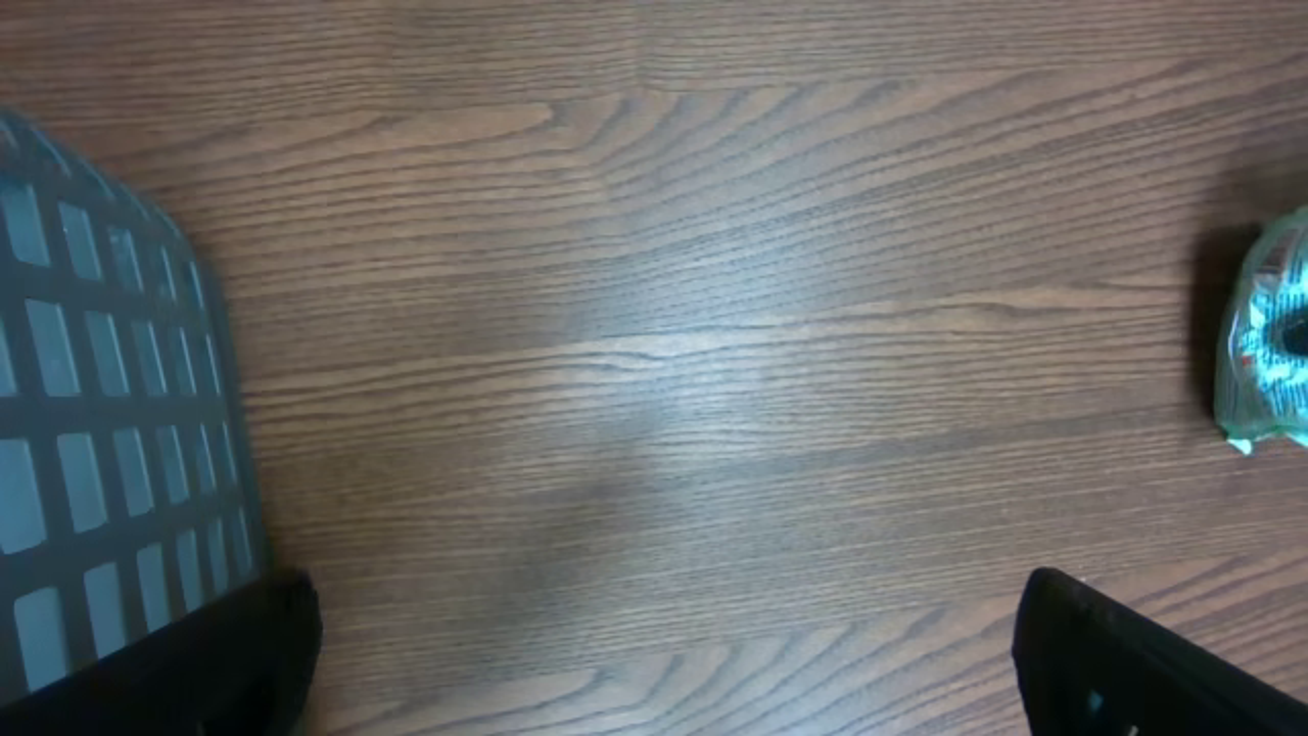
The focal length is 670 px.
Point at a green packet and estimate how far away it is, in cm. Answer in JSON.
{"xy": [1259, 407], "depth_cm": 33.6}
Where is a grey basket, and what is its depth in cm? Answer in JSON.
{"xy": [129, 497], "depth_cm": 20.2}
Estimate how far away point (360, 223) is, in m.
0.322
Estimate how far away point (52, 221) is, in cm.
18.9
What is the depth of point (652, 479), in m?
0.336
